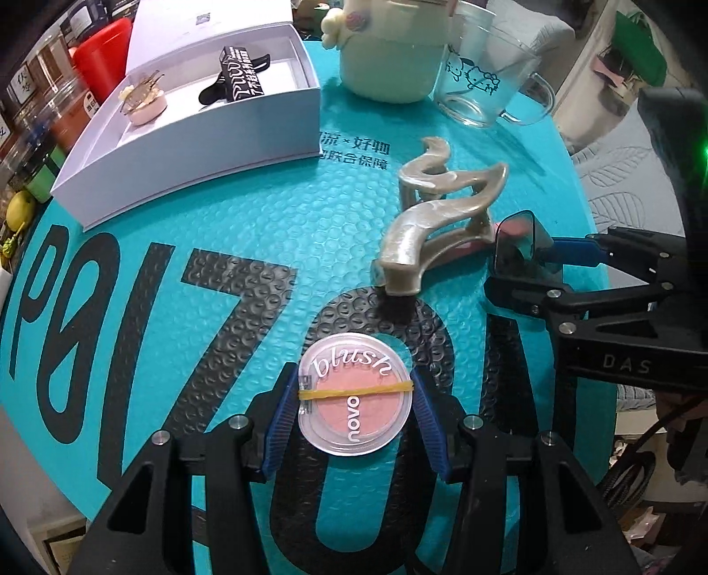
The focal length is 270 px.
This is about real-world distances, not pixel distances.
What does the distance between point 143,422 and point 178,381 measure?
0.038 m

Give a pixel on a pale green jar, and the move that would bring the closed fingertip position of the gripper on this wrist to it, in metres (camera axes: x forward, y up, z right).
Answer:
[390,66], offset (0.035, 0.232, 0.032)

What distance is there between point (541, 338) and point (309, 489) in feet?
0.549

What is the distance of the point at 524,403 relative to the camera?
0.437 feet

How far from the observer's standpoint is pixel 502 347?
5.68 inches

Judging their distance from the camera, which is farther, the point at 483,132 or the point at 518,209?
the point at 483,132

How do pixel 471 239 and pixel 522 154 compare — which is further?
pixel 522 154

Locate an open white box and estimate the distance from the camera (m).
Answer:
(199, 150), 0.139 m

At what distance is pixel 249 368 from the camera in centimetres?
12.9

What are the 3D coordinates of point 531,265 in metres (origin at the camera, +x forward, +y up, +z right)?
(0.128, 0.019, 0.101)

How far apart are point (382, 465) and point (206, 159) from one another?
216mm

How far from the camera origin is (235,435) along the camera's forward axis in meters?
0.069

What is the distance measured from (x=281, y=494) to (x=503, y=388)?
0.136 metres

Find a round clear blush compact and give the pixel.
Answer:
(354, 411)

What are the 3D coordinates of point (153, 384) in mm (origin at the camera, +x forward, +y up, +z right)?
(119, -49, -114)

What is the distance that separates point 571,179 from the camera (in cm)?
21.0

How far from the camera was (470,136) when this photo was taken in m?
0.210

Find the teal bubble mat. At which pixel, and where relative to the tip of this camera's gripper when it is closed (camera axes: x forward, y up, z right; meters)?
(248, 212), offset (0.028, 0.090, -0.067)

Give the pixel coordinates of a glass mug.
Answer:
[482,89]

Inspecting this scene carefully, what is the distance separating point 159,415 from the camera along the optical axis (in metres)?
0.114

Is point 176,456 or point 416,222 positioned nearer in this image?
point 176,456

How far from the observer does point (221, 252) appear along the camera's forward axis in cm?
14.8
